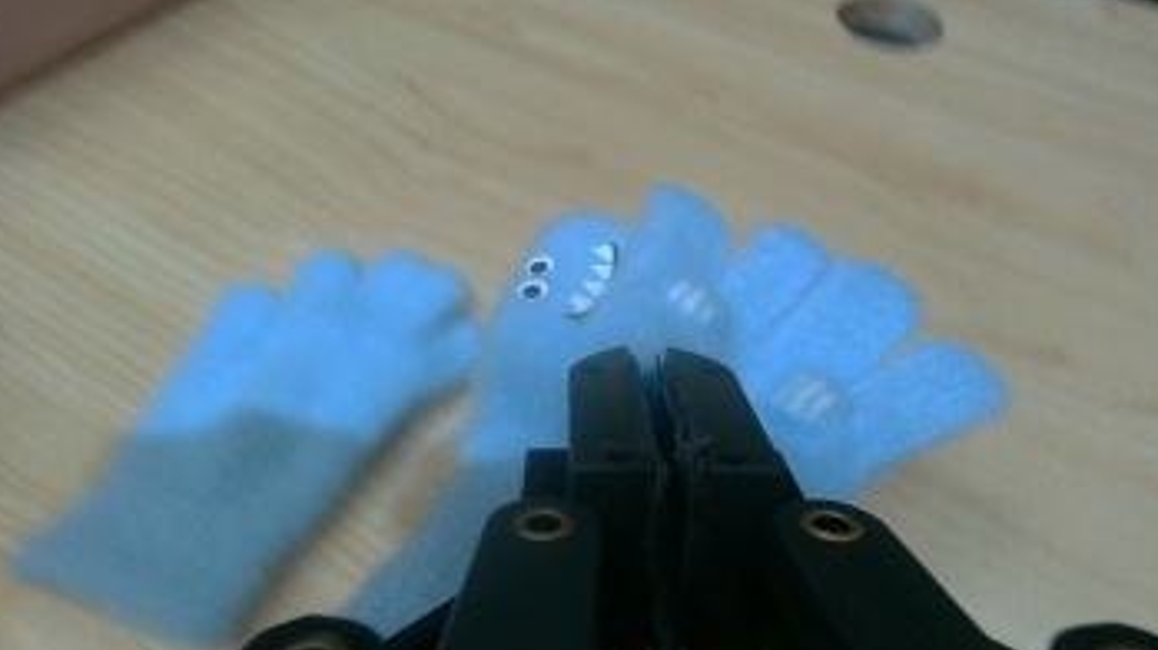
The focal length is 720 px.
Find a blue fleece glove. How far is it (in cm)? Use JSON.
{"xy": [313, 366], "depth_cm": 20.2}
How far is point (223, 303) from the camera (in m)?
0.23
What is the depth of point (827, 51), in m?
0.32
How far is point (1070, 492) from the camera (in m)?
0.20
